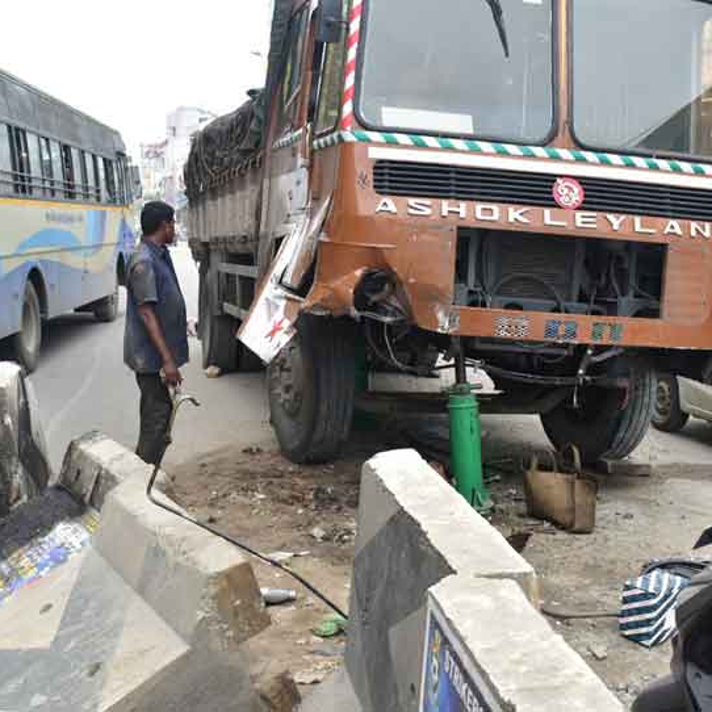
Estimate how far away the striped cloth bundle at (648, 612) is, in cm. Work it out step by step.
Edge pixels: (660, 568), (641, 646)
Real size ≈ 32.4 cm
Apparent size = √((660 − 641)² + (646 − 568)²) = 80 px
Focal length ≈ 940 px
Distance = focal length × real size / apparent size = 940 × 32.4 / 80 = 380.7 cm
